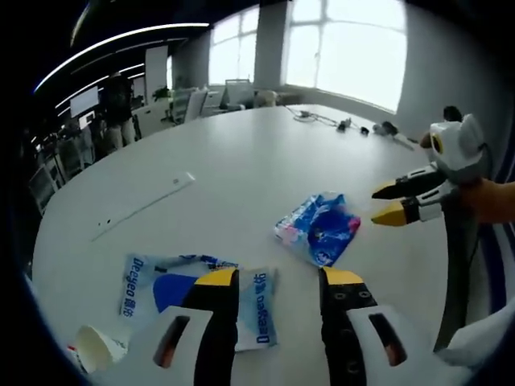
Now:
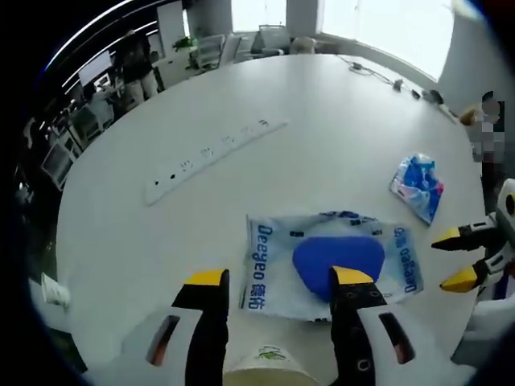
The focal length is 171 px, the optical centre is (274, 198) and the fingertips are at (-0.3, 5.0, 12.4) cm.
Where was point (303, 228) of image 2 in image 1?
[166, 266]
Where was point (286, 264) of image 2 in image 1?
[149, 290]
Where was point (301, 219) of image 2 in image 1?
[163, 258]
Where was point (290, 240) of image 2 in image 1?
[154, 273]
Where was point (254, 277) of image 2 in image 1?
[127, 292]
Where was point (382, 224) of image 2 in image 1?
[242, 270]
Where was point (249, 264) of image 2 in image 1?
[124, 283]
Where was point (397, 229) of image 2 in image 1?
[258, 275]
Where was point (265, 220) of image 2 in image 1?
[139, 256]
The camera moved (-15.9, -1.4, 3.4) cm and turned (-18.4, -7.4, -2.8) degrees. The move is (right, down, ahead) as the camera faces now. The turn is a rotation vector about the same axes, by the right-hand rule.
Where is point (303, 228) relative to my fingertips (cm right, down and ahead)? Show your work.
In image 1: (166, 266)
Lens distortion: too large to triangulate
Depth by eye: about 18.9 cm
Right of the camera = (x - centre x) * depth / focal length = (303 - 274) * 18.9 / 171 = 3.2 cm
Down from the camera = (y - centre y) * depth / focal length = (228 - 198) * 18.9 / 171 = 3.3 cm
Offset = (right, down, depth) - fingertips = (3.2, 3.3, 18.9) - (-0.3, 5.0, 12.4) = (3.5, -1.7, 6.5) cm
Is that point where the fingertips would close? no
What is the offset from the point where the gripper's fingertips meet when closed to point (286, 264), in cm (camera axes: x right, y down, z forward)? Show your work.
In image 1: (149, 290)
Lens distortion: too large to triangulate
Depth by eye: about 17.1 cm
Right of the camera: about 1.2 cm
Down from the camera: about 7.0 cm
Offset = (right, down, depth) - fingertips = (1.2, 7.0, 17.1) - (-0.3, 5.0, 12.4) = (1.5, 2.0, 4.7) cm
Is that point where the fingertips would close? no
